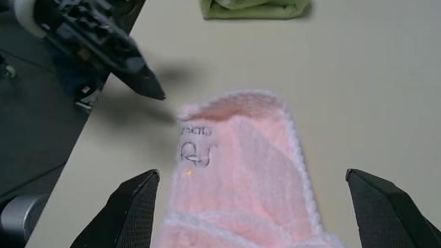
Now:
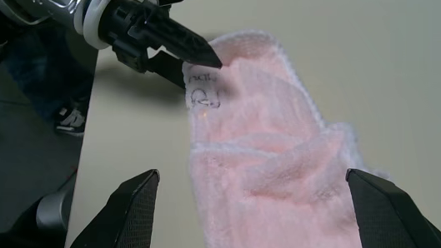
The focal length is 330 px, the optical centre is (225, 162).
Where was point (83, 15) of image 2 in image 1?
moved
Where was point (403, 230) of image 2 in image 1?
on the gripper
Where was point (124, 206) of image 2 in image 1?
on the gripper
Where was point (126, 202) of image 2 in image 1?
on the gripper
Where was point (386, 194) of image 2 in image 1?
on the gripper
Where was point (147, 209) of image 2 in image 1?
on the gripper
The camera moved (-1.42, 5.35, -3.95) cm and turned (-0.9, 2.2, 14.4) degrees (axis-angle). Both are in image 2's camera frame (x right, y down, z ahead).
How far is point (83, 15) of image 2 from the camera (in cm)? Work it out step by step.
Same point in image 1: it moved, so can't triangulate
Depth by eye ~ 30.2 cm
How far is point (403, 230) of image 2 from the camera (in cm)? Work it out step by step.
Same point in image 1: it moves with the camera, so can't triangulate
Depth by eye ~ 8.4 cm
